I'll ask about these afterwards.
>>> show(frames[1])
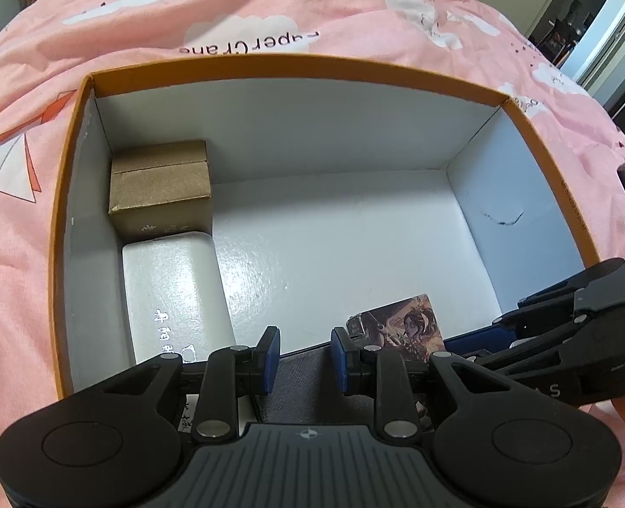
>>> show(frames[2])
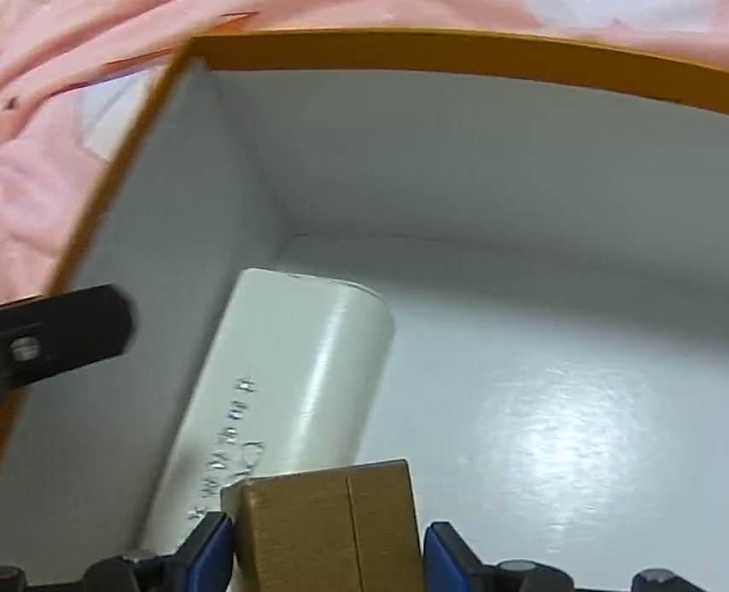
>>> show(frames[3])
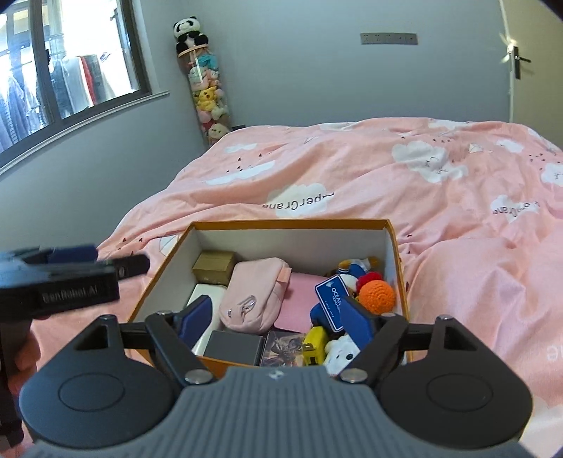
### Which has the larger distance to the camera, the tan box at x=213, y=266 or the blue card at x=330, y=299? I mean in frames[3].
The tan box.

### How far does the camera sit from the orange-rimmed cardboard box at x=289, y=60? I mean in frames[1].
14.7 cm.

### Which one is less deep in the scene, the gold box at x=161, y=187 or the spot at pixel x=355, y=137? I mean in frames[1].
The gold box at x=161, y=187.

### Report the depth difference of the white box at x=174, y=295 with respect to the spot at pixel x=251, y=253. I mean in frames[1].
-5.2 cm.

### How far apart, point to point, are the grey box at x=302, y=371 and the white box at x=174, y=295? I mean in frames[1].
8.1 cm.

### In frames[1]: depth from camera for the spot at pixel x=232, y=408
6.8 cm.

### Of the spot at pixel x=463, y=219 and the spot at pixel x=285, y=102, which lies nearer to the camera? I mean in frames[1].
The spot at pixel x=285, y=102.

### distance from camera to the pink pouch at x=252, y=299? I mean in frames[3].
34.5 cm.

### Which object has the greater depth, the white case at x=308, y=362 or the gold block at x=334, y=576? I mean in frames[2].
The white case.

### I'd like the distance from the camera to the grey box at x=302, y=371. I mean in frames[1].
16.0 cm.

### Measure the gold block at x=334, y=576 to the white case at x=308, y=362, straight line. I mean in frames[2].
10.7 cm.

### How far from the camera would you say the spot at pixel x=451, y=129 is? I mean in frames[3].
83.0 cm.

